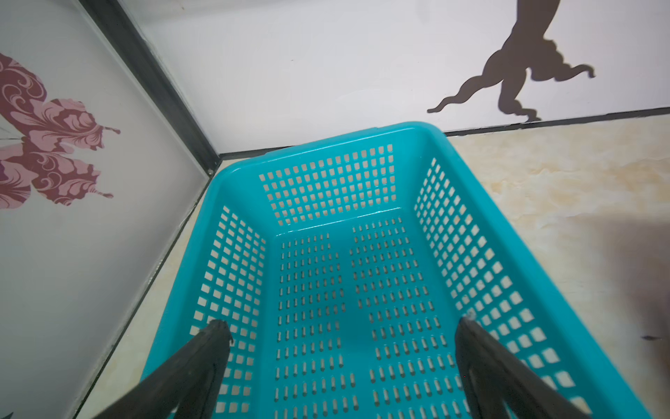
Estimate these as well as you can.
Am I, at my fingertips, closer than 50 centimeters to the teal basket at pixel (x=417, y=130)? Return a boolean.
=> True
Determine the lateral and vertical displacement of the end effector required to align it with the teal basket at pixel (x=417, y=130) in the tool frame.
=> Right 9.3 centimeters, then up 3.4 centimeters
